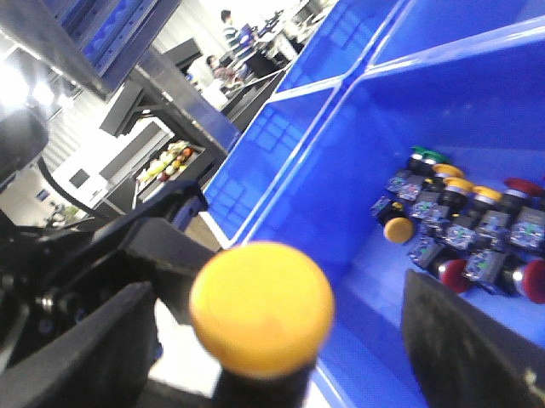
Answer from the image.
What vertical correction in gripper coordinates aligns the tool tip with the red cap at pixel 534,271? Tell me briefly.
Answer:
You'd move 4.7 inches down.
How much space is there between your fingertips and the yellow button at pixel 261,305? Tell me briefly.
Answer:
Roughly 0.6 inches.
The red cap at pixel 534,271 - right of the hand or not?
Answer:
yes
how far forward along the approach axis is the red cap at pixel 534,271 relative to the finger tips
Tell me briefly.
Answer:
I'd say 8.7 inches.
